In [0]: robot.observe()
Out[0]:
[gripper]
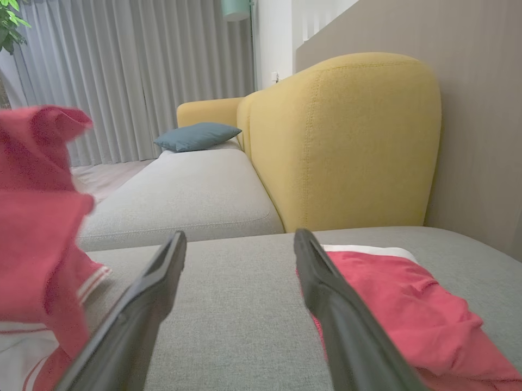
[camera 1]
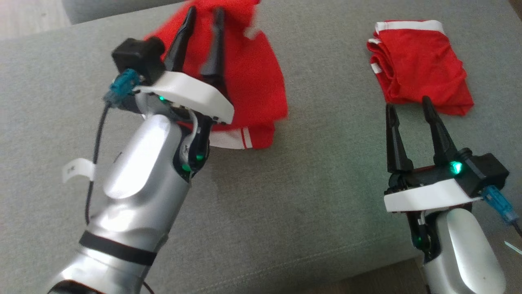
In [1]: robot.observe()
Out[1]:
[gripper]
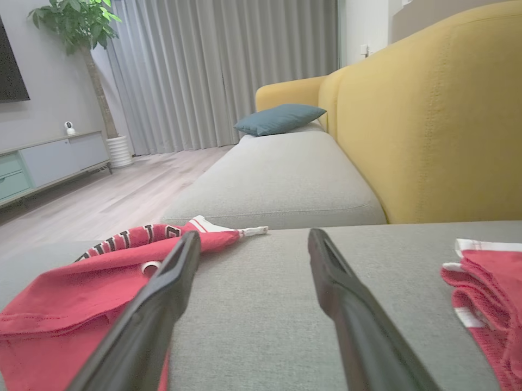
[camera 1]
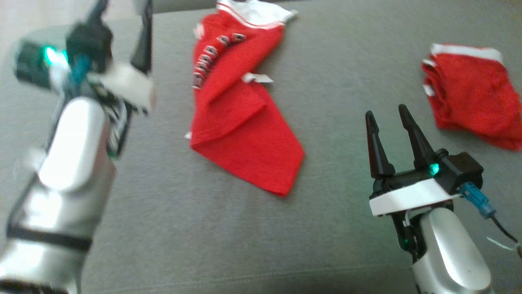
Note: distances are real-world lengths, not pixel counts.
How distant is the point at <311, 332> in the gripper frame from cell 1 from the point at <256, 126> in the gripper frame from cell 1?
roughly 152.9 cm
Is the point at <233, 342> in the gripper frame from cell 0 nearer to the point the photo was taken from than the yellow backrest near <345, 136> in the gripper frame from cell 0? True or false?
true
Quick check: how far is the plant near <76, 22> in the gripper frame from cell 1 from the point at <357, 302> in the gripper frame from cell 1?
roughly 381.1 cm
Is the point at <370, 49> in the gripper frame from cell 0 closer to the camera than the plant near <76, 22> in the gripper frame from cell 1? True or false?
true
